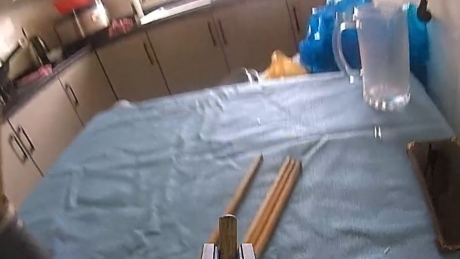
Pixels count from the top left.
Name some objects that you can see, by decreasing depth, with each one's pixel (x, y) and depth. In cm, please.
yellow plastic bag: [281, 66]; 86.2 cm
clear plastic pitcher: [380, 29]; 35.7 cm

